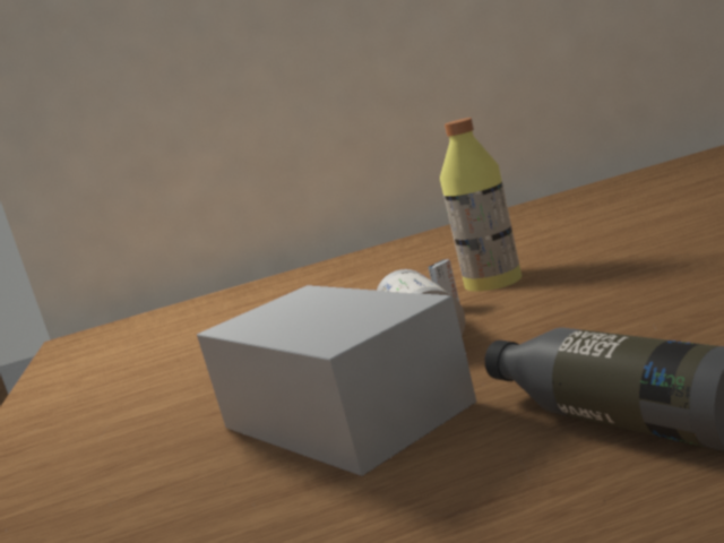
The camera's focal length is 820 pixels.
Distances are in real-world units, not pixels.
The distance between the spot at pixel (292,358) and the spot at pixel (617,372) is 218 millimeters.
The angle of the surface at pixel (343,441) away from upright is 0 degrees.
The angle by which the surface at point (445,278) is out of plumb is 0 degrees.
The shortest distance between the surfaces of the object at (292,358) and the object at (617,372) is 15 millimeters.
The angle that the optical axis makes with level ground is 13 degrees.
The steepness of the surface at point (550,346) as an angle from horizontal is 31 degrees.
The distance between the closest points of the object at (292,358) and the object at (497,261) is 219 millimeters.
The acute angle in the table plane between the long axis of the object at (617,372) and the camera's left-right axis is 52 degrees.
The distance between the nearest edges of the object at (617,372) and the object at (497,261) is 274 millimeters.
